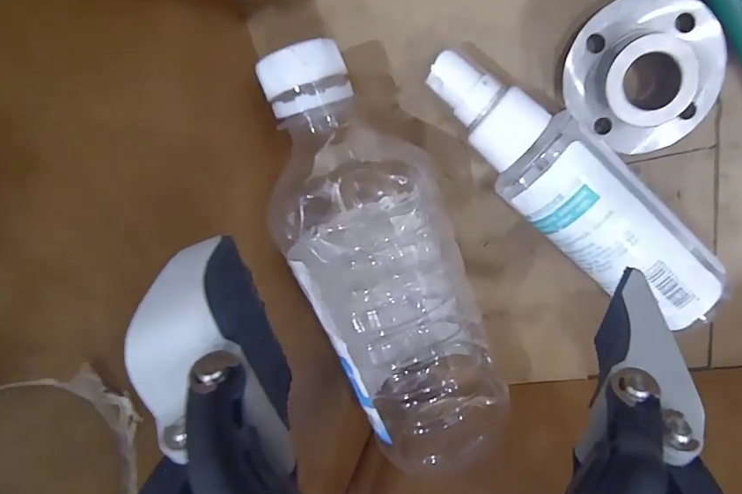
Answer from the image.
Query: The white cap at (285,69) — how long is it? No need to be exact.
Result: Around 0.03 metres.
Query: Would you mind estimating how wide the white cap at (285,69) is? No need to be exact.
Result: Around 0.02 metres.
